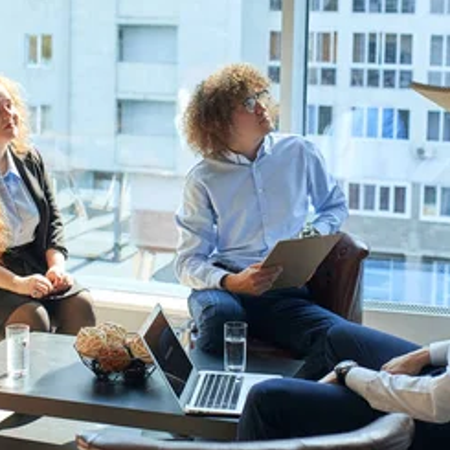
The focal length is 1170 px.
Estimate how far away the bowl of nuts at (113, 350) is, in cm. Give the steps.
Endpoints: (76, 352), (149, 352)
Real size ≈ 19.6 cm
Size in pixels = 149 - 76 = 73 px
Distance = focal length · real size / size in pixels = 1170 · 19.6 / 73 = 314.1 cm
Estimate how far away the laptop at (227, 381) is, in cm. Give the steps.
Endpoints: (155, 306), (277, 377)
Real size ≈ 37.3 cm
Size in pixels = √((277 - 155)² + (377 - 306)²) = 141 px
Distance = focal length · real size / size in pixels = 1170 · 37.3 / 141 = 309.5 cm
